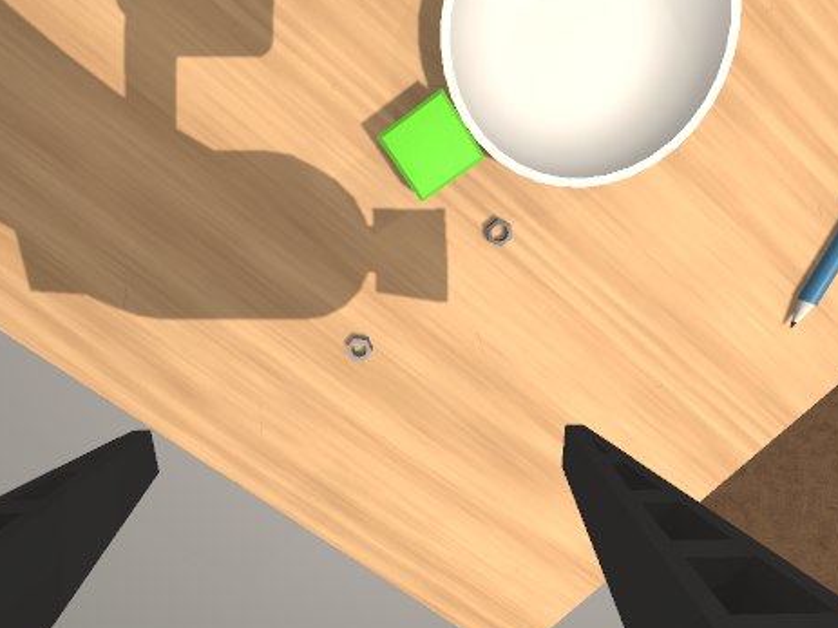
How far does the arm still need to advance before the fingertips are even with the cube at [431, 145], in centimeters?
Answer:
Roughly 6.6 cm.
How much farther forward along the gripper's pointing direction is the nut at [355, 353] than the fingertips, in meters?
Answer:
Roughly 0.089 m.
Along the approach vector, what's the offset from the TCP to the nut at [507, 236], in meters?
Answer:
Roughly 0.086 m.
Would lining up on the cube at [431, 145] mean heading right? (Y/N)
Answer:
Y.
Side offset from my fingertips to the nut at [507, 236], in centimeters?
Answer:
5.0 cm right.
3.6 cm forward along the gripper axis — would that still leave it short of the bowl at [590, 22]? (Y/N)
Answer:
Y.
